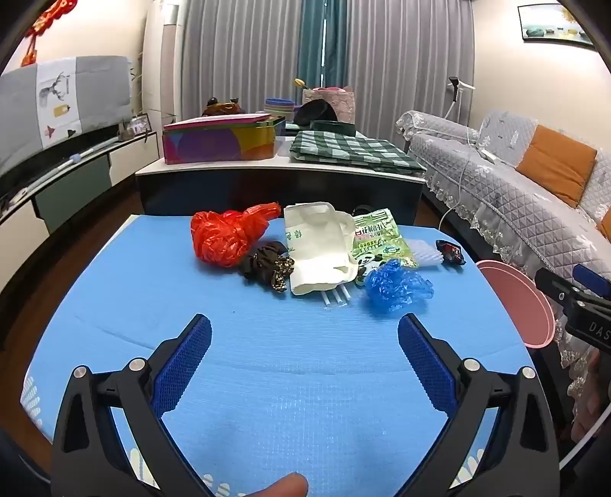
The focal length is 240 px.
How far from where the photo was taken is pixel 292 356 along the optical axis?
213 millimetres

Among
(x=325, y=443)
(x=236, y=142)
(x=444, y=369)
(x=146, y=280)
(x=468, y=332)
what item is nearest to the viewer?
(x=444, y=369)

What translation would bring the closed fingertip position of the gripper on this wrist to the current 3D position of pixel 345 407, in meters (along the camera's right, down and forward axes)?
(0.035, 0.104, 0.040)

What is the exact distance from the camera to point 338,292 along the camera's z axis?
0.288 m

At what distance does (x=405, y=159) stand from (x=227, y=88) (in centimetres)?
206.8

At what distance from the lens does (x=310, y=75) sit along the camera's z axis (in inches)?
65.42

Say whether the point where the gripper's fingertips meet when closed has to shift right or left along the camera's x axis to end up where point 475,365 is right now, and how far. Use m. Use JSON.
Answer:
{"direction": "right", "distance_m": 0.057}

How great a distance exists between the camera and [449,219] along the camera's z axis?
106.1 centimetres

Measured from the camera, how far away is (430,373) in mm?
68

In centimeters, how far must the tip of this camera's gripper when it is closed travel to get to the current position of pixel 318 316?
13.4

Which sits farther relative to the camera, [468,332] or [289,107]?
[289,107]

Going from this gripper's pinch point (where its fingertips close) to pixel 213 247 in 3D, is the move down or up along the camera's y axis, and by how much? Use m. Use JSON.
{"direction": "up", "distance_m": 0.037}

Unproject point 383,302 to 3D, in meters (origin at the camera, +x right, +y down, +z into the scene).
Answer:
(0.086, 0.058, 0.244)

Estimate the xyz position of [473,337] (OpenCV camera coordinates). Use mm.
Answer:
(210, 110, 226)

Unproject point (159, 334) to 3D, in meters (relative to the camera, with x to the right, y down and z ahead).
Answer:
(-0.163, 0.095, 0.213)

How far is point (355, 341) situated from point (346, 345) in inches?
0.41

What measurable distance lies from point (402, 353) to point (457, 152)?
119.5 cm

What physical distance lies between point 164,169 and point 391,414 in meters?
0.522

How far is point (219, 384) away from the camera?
18.0cm

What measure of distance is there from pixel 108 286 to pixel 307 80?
2.127 metres

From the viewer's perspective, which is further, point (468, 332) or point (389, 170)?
point (389, 170)

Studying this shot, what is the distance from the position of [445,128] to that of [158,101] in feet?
7.446

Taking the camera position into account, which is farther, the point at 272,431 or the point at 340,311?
the point at 340,311

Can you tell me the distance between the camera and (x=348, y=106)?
794 millimetres

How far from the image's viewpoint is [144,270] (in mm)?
292

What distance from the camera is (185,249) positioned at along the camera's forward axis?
343 millimetres

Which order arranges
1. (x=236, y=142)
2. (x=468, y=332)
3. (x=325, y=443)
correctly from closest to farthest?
(x=325, y=443), (x=468, y=332), (x=236, y=142)
